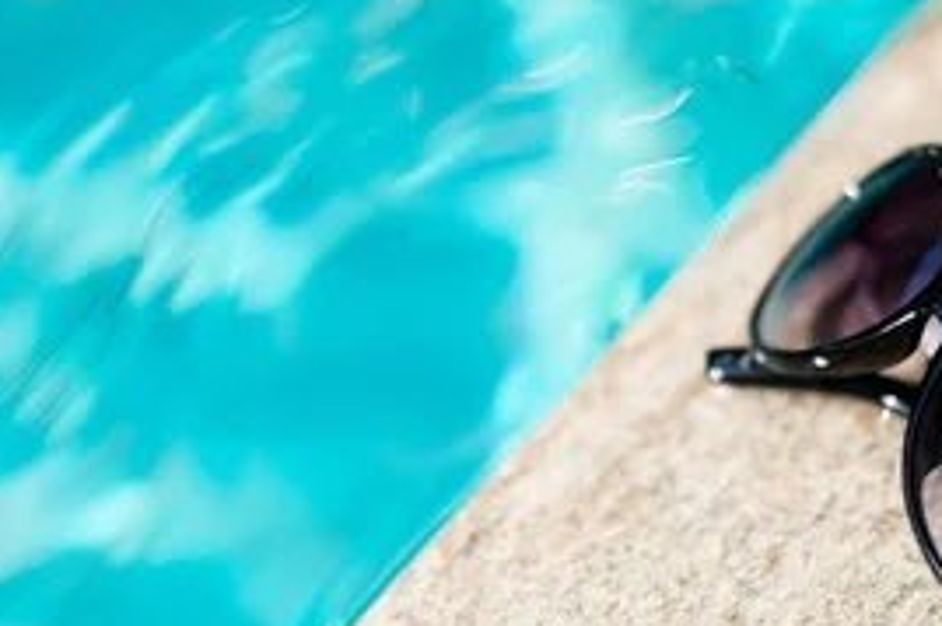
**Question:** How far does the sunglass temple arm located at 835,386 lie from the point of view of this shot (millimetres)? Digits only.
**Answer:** 491

